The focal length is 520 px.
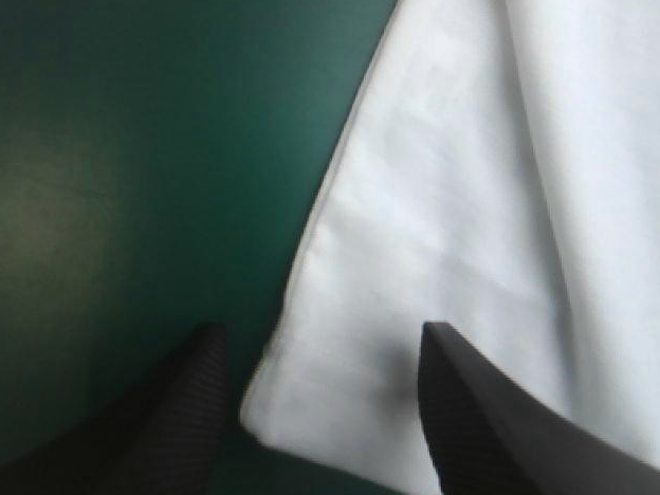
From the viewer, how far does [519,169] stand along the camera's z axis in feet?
0.462

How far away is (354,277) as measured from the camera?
137mm

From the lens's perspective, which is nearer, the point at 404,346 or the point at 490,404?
the point at 490,404

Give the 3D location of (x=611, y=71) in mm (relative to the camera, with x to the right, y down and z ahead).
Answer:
(75, -47, 140)

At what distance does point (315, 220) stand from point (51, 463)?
82 millimetres

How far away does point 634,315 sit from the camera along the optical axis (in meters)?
0.149

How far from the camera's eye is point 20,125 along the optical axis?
12.5 cm

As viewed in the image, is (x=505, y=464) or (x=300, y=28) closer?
(x=505, y=464)

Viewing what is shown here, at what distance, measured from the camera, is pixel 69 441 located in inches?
2.85

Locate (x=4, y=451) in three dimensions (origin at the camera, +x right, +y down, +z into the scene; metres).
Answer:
(-0.081, 0.051, 0.133)

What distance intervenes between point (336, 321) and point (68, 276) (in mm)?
68

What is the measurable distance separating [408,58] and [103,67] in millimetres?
77

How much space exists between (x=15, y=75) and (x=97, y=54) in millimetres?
20

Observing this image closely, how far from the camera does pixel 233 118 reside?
13.0cm

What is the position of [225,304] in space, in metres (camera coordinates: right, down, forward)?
(-0.027, 0.015, 0.135)

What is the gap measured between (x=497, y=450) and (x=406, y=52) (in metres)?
0.099

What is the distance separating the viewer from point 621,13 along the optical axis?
0.135 meters

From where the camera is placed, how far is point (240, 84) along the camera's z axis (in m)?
0.130

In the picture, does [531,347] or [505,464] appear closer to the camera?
[505,464]

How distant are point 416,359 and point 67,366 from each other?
89 millimetres

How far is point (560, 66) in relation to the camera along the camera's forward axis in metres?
0.133
